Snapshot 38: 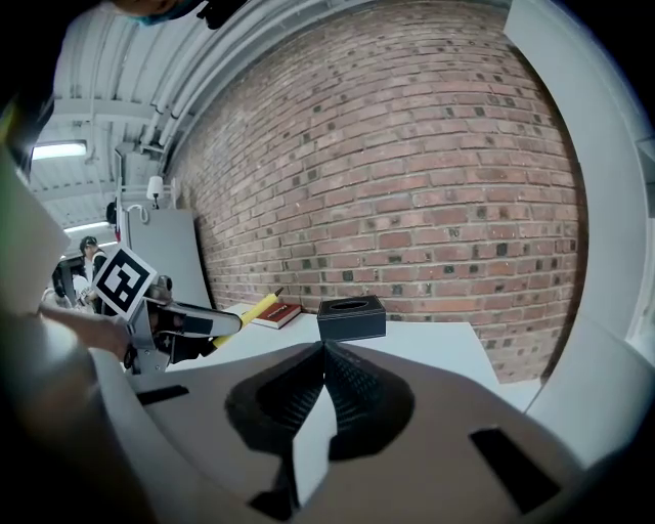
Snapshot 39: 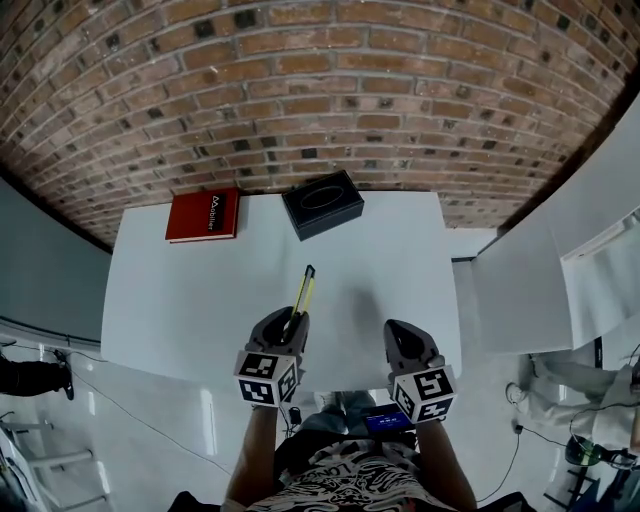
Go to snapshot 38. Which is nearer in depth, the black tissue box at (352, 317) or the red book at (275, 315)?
The black tissue box
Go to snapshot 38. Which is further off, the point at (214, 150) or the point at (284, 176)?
The point at (214, 150)
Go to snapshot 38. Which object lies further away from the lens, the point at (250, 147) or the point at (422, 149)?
The point at (250, 147)
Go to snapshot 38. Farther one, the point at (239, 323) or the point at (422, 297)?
The point at (422, 297)
